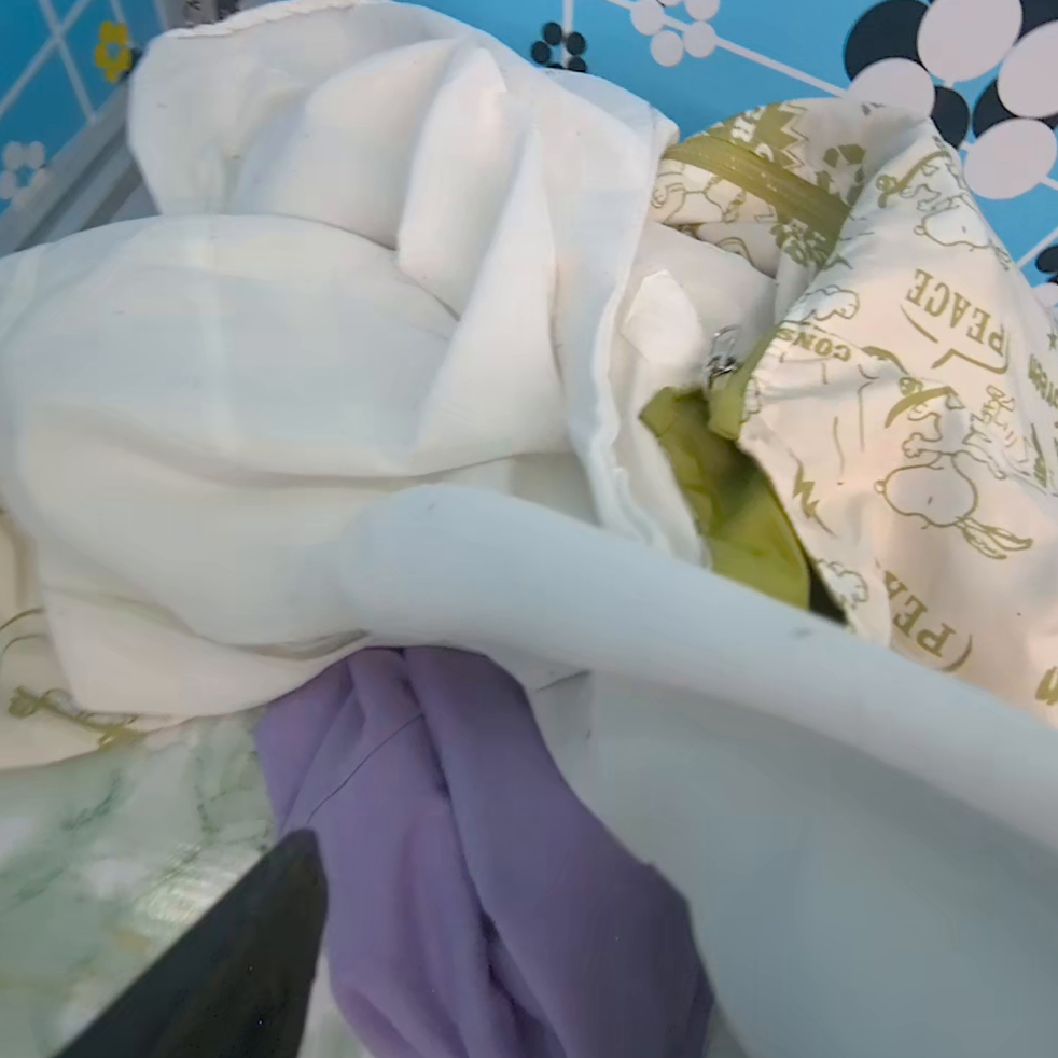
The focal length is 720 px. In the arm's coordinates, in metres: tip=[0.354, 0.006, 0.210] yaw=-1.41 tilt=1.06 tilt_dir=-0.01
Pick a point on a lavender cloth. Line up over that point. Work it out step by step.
Lavender cloth: pixel (519, 984)
Going straight down, the gripper lands at: (454, 922)
Offset right in the picture ~ 0.022 m
Offset up in the picture ~ -0.016 m
Picture right, in the arm's axes = (cos(yaw), sin(yaw)) = (cos(-1.41), sin(-1.41)) = (0.160, -0.987)
Picture up, in the arm's axes = (-sin(yaw), cos(yaw)) = (0.987, 0.160)
Move = offset right * picture right + offset up * picture up = 0.022 * (0.160, -0.987) + (-0.016) * (0.987, 0.160) = (-0.012, -0.024) m
Goal = tip + move = (0.354, 0.006) + (-0.012, -0.024) = (0.342, -0.018) m
Distance to move = sqrt((-0.012)**2 + (-0.024)**2) = 0.027 m
Already lined up (within 0.02 m)? 0.027 >= 0.02, so no
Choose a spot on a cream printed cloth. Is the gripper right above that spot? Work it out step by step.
Cream printed cloth: pixel (929, 431)
Going straight down, the gripper lands at: (454, 922)
Offset right in the picture ~ 0.124 m
Offset up in the picture ~ 0.125 m
Picture right, in the arm's axes = (cos(yaw), sin(yaw)) = (cos(-1.41), sin(-1.41)) = (0.160, -0.987)
Picture up, in the arm's axes = (-sin(yaw), cos(yaw)) = (0.987, 0.160)
Move = offset right * picture right + offset up * picture up = 0.124 * (0.160, -0.987) + 0.125 * (0.987, 0.160) = (0.143, -0.102) m
Goal = tip + move = (0.354, 0.006) + (0.143, -0.102) = (0.497, -0.096) m
Distance to move = sqrt(0.143**2 + (-0.102)**2) = 0.176 m
Lined up (within 0.02 m)? 0.176 >= 0.02, so no
